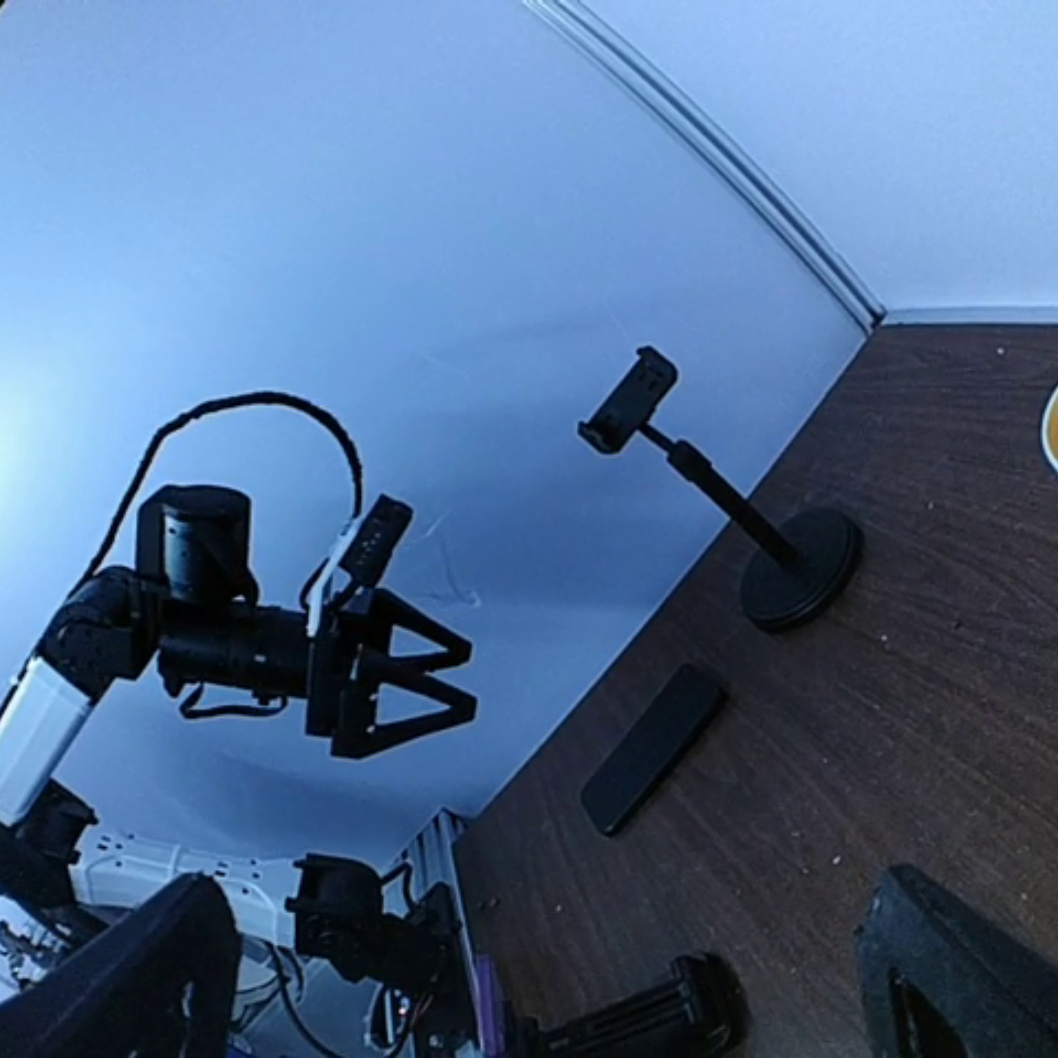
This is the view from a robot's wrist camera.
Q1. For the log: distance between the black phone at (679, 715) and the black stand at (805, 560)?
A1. 155 mm

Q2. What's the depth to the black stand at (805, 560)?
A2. 552 mm

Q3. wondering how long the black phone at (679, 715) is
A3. 145 mm

